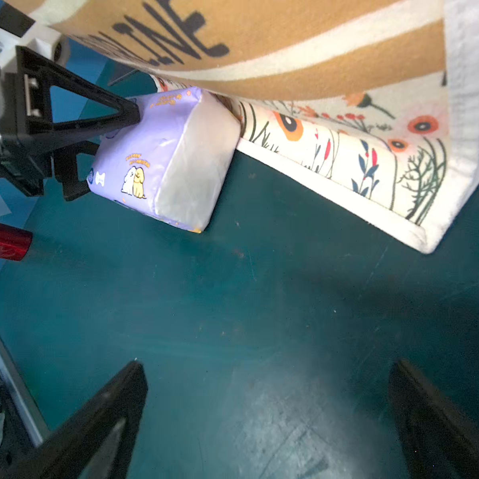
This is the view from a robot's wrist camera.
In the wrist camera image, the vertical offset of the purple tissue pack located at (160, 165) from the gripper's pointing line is 0.04 metres up.
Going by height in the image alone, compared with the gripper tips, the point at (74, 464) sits lower.
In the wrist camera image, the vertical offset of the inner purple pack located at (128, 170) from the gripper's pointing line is 0.03 metres up.
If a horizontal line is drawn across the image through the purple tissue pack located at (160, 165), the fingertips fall below it.
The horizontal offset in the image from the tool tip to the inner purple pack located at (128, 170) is 0.11 metres left.
